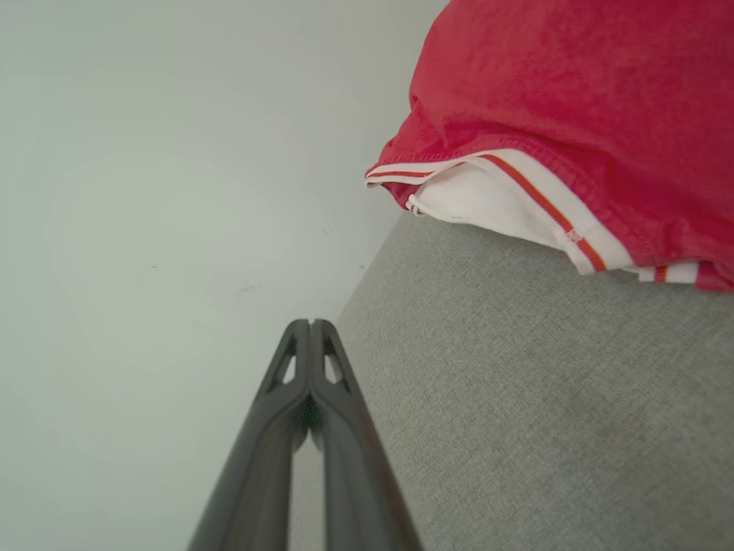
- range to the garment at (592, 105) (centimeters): 15
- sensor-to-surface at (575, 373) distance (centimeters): 19
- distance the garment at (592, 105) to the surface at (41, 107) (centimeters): 43
